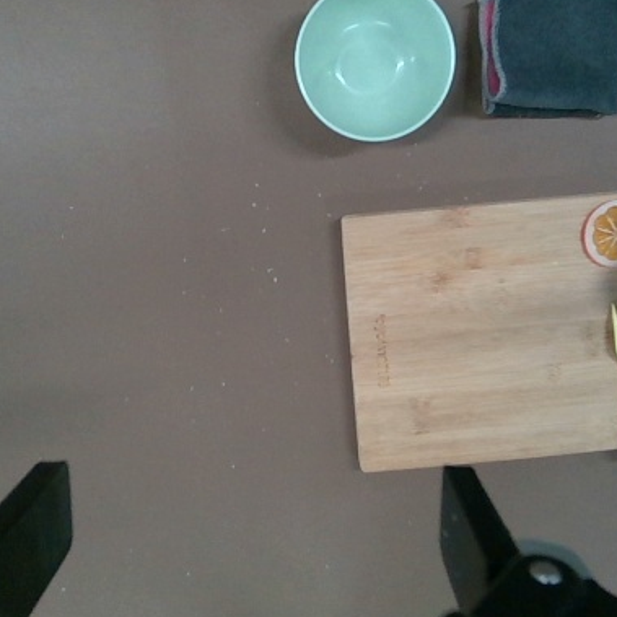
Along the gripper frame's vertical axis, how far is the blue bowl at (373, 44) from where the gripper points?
up by 185 mm
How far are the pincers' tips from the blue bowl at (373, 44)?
413 mm
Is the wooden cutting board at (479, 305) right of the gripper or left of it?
right
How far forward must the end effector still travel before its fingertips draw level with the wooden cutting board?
381 mm
